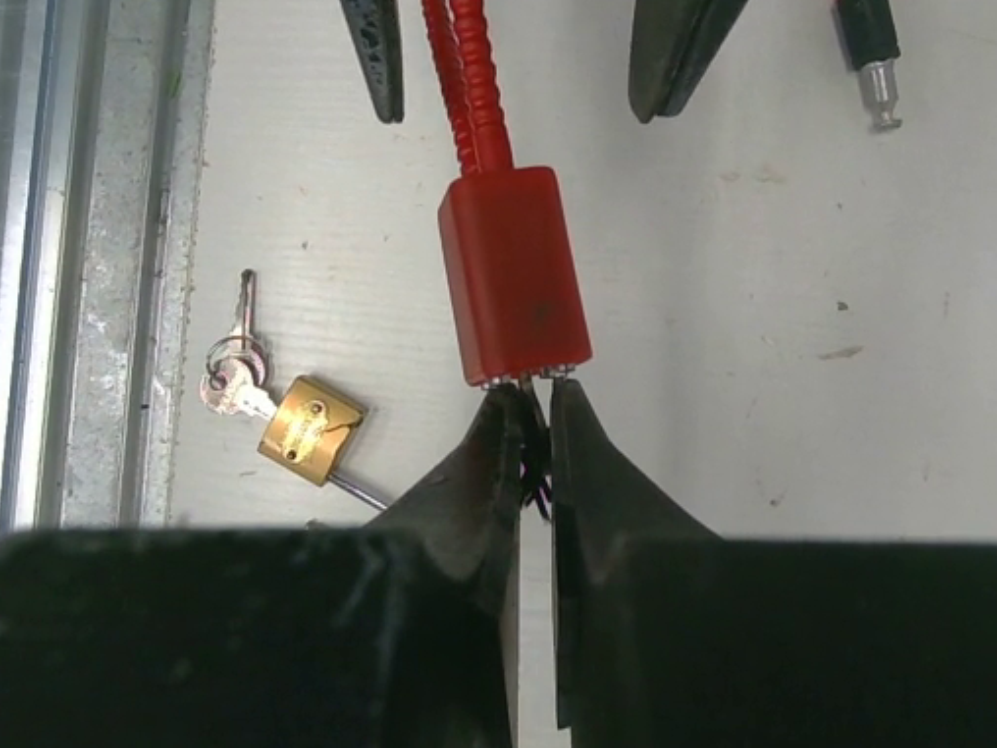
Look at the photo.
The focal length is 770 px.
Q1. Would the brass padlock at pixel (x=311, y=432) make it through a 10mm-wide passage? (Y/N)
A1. N

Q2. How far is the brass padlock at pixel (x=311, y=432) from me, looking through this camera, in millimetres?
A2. 259mm

